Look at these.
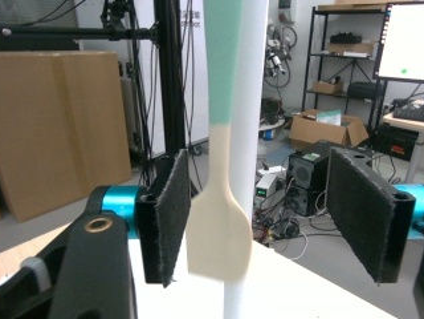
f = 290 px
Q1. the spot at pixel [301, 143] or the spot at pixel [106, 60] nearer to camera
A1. The spot at pixel [106, 60] is in front.

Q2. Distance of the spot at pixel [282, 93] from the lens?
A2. The spot at pixel [282, 93] sits about 3.39 metres away.

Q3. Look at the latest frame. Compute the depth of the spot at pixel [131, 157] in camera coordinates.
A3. The depth is 2.35 metres.

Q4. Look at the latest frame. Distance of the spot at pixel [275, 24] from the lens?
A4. 3.23 metres from the camera.

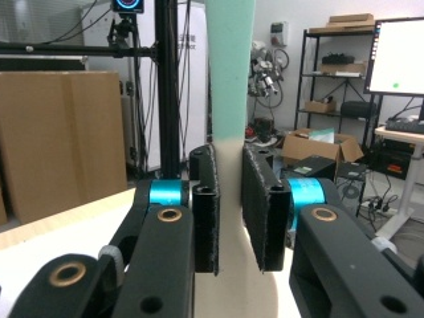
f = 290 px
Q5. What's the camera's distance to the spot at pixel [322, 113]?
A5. The camera is 2.95 metres from the spot at pixel [322, 113].

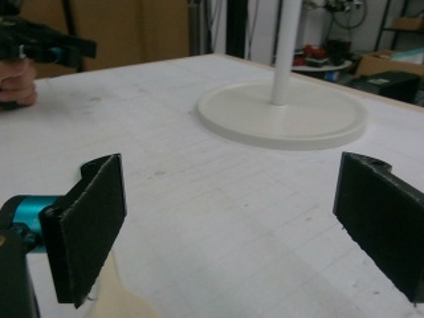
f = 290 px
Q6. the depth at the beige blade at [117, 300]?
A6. That's 0.15 metres.

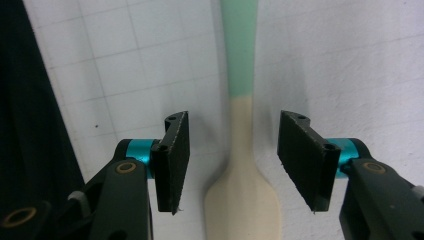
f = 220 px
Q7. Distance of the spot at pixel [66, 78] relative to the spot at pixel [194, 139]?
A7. They're about 0.07 metres apart.

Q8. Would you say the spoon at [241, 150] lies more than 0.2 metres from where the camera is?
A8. No

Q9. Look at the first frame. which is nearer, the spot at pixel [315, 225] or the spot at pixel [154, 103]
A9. The spot at pixel [154, 103] sits closer.

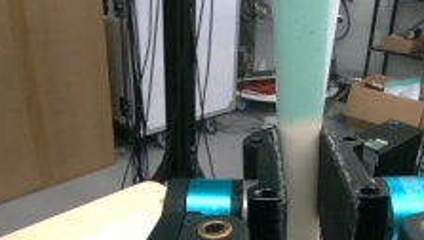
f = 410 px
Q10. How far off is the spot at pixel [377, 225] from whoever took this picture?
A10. About 0.07 metres.

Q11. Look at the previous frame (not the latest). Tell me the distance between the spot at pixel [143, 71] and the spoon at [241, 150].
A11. Roughly 0.06 metres in a straight line.

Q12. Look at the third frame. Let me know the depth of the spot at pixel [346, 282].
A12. 0.16 metres.

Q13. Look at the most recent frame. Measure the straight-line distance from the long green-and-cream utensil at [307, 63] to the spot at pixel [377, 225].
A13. It's about 0.04 metres.

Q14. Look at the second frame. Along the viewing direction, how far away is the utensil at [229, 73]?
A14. Approximately 0.08 metres.

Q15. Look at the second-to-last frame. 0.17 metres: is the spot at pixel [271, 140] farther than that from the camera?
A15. No

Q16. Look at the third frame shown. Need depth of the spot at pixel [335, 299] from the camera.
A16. 0.15 metres.

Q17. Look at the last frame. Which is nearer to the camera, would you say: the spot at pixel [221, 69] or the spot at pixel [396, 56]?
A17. The spot at pixel [221, 69] is in front.

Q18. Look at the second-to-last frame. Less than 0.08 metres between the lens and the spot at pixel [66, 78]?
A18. No

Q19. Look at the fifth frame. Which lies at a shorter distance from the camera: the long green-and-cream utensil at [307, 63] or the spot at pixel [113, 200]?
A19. The long green-and-cream utensil at [307, 63], by the look of it.

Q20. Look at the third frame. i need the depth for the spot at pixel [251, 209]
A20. Around 0.21 metres.

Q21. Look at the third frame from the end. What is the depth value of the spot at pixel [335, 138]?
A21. I'd say 0.29 metres.

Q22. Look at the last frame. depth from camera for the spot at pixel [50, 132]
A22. It's about 1.90 metres away.

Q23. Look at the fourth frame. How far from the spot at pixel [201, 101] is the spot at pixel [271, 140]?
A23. About 0.04 metres.

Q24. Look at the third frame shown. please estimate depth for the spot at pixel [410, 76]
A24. Looks like 1.63 metres.

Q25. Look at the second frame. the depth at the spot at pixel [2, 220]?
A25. Roughly 1.68 metres from the viewpoint.

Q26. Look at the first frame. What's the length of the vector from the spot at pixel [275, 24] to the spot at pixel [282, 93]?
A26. I'd say 0.78 metres.

